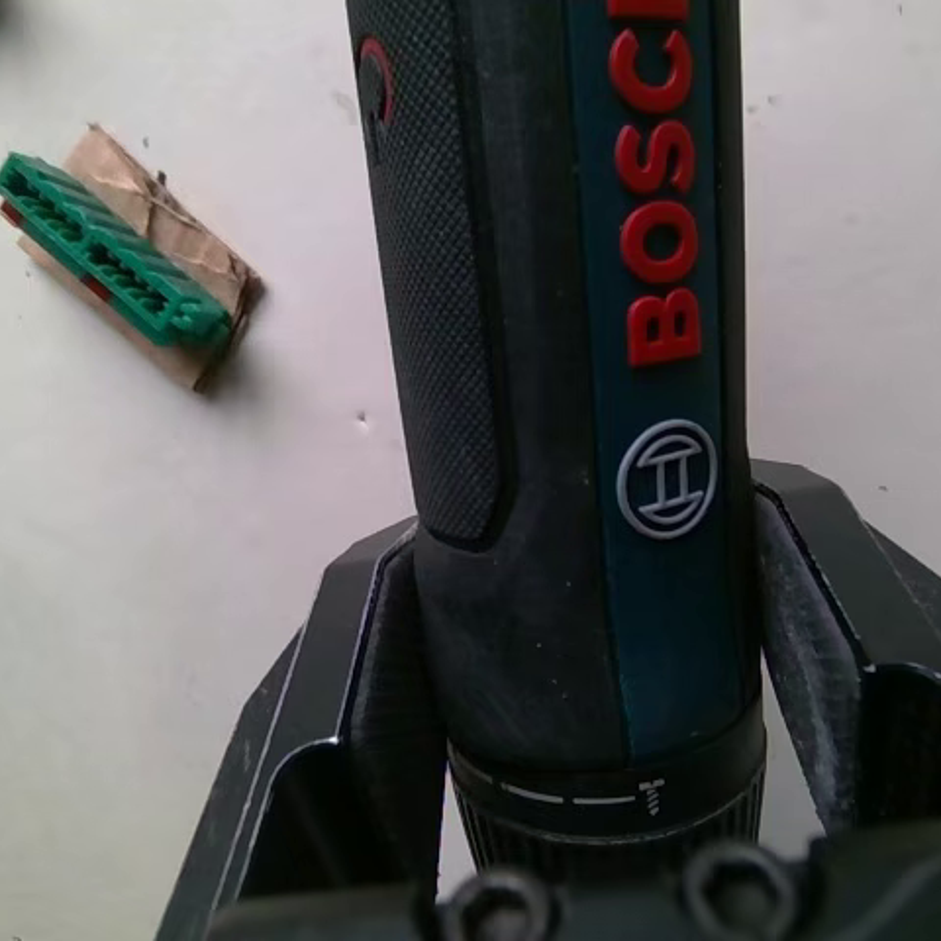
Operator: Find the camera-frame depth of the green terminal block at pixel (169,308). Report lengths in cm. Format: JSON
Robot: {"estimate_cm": 13.6}
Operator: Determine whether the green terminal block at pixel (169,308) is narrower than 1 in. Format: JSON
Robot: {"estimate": true}
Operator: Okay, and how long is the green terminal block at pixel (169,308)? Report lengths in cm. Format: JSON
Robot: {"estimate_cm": 4.8}
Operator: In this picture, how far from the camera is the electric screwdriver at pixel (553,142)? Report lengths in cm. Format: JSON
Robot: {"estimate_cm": 6.1}
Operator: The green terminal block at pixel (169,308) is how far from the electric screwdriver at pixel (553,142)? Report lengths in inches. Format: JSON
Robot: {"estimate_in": 3.9}
